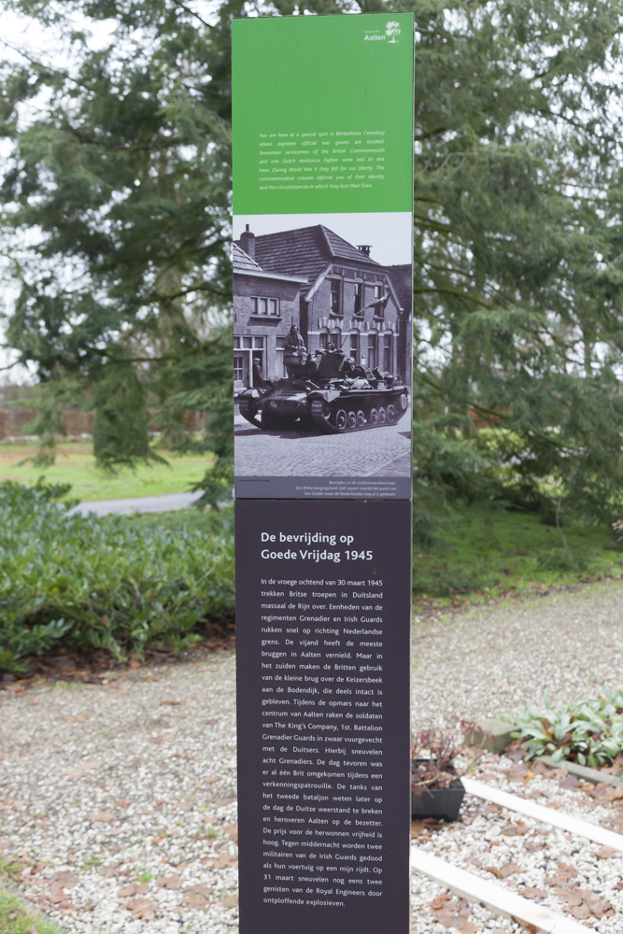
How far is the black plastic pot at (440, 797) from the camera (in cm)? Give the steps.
Edges: (411, 797), (463, 797)
True span ≈ 20.8 cm
Apparent span = 463 - 411 = 52 px
Focal length ≈ 780 px
Depth = focal length × true span / apparent span = 780 × 20.8 / 52 = 312.0 cm
